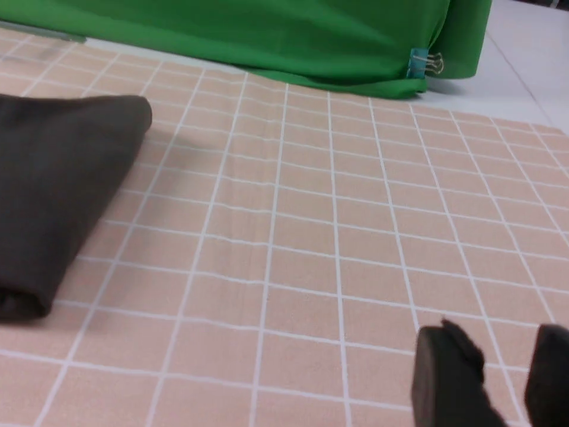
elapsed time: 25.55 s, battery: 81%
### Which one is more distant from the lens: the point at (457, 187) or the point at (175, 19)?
the point at (175, 19)

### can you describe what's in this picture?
a pinkish-tan tiled surface with pale grout lines fills most of the view, with green fabric hanging along the back edge and a metal clip near its right end. a dark, soft-looking item lies at the left. the dark tips of the gripper show at the bottom right.

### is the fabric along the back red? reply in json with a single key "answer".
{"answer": "no"}

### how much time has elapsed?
25.55 s have elapsed.

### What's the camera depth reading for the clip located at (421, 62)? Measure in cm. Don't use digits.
seventy-three centimetres

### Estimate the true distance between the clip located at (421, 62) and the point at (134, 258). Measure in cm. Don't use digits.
fifty-two centimetres

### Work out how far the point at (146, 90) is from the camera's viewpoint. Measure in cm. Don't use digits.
fifty-seven centimetres

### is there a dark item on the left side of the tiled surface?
yes, there's a dark item lying on the left side.

